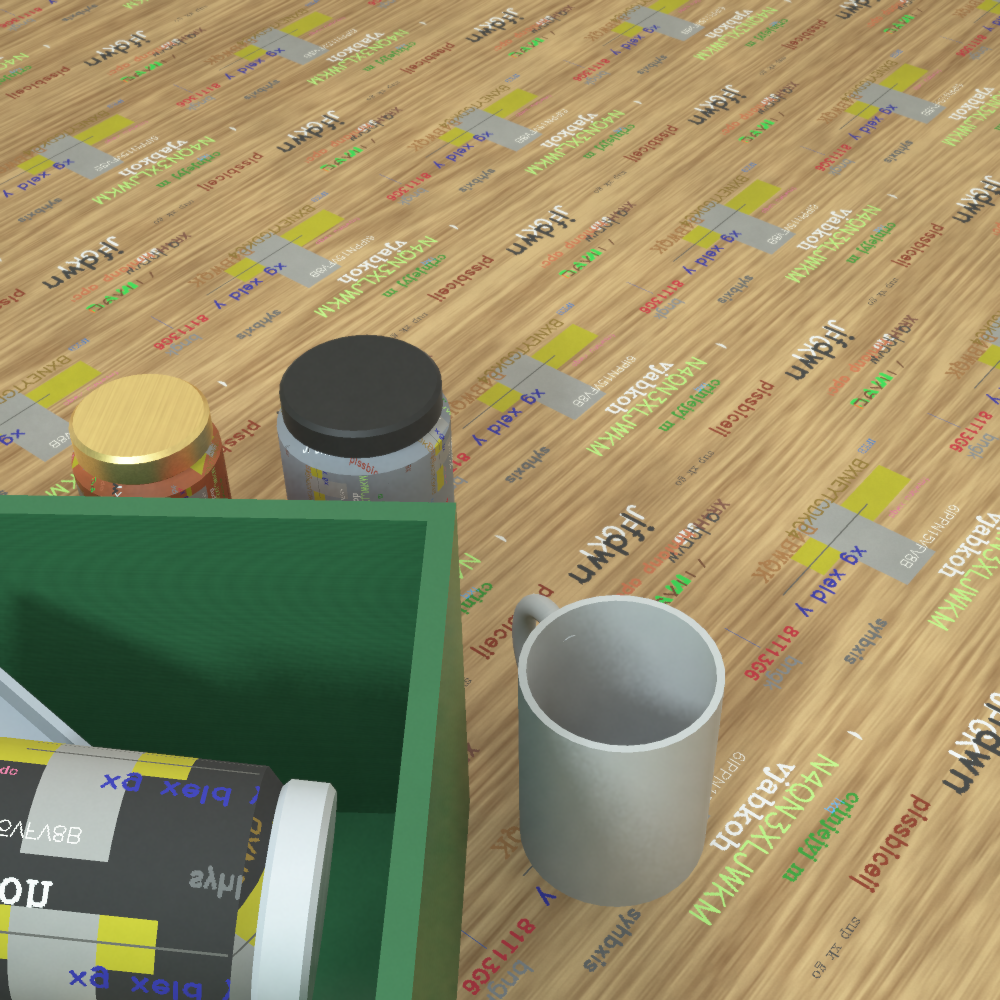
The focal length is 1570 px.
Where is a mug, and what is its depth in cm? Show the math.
Pixel: (624, 696)
Opposite edges: (618, 595), (618, 906)
Size in pixels = 906 - 595 = 311 px
Physical size ~ 12.2 cm
Depth = focal length * physical size / size in pixels = 1570 * 12.2 / 311 = 61.6 cm
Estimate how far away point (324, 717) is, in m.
0.603
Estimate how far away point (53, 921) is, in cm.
40.4
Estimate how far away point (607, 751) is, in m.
0.548
